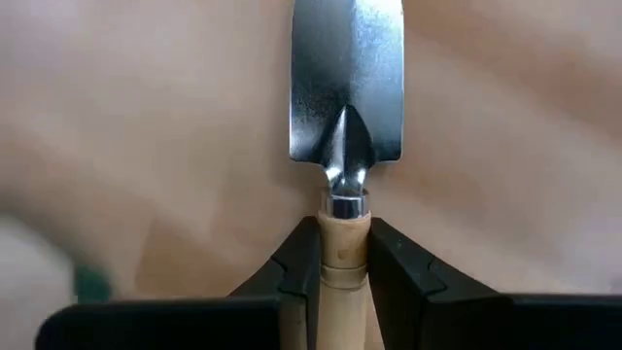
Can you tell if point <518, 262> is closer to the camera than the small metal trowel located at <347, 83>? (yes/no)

no

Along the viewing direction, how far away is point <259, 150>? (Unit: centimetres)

11.6

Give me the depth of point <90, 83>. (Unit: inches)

4.6

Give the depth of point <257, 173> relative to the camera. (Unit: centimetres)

11.9

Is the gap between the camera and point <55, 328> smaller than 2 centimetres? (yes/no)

no

